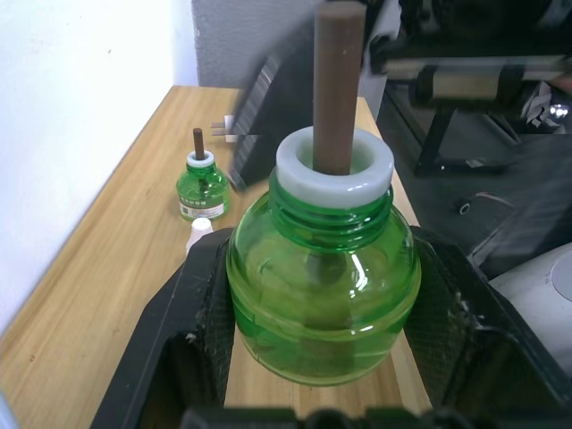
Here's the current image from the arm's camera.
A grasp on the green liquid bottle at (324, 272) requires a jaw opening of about 4.0 cm.
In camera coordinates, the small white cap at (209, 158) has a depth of 28.7 cm.
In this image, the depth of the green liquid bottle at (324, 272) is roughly 6.6 cm.
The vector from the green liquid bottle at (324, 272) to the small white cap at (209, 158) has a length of 23.7 cm.
